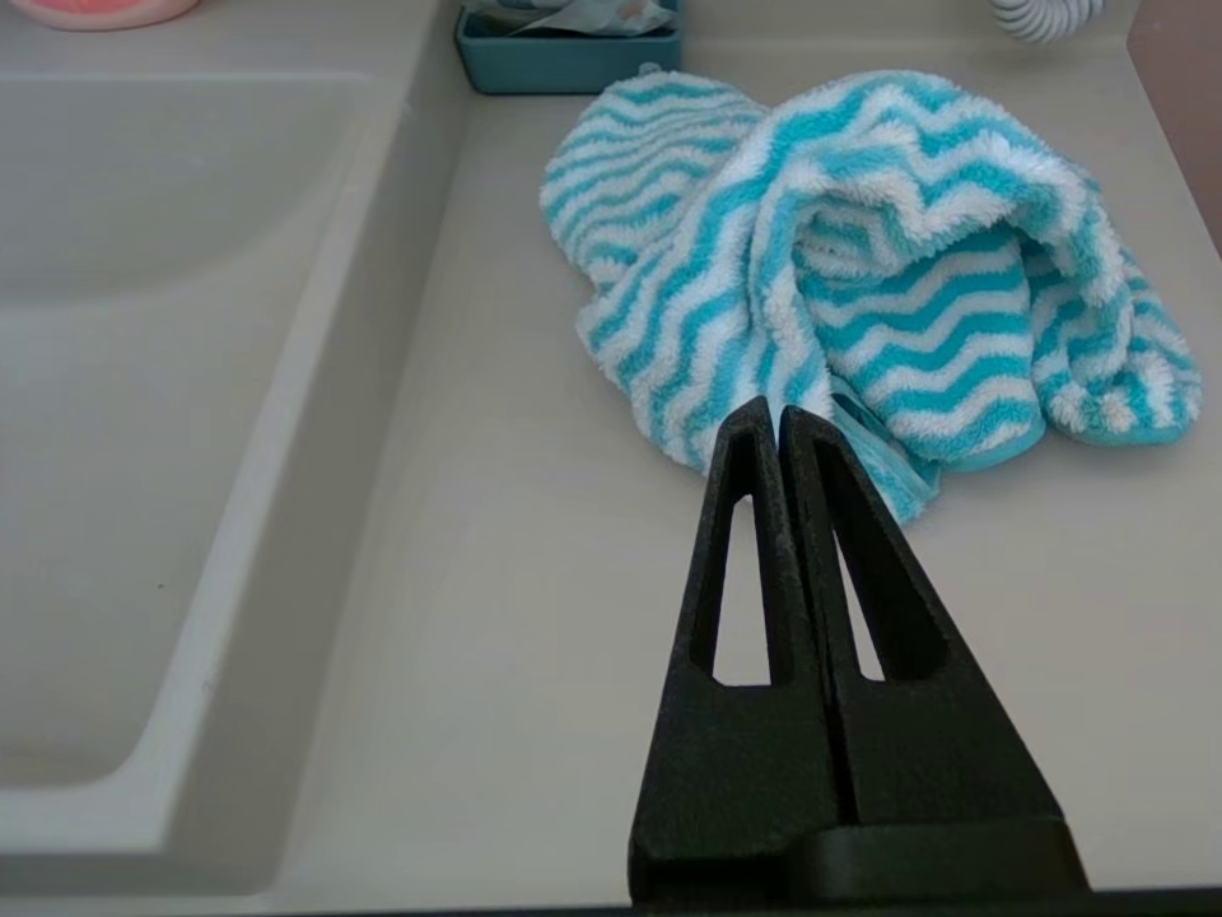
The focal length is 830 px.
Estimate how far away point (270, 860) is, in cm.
24.5
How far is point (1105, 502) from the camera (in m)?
0.31
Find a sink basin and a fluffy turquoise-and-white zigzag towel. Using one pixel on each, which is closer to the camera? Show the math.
Sink basin: pixel (175, 218), depth ≈ 40.0 cm
Fluffy turquoise-and-white zigzag towel: pixel (848, 250), depth ≈ 27.5 cm
Depths: 27.5 < 40.0
Answer: fluffy turquoise-and-white zigzag towel
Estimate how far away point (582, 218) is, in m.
0.33
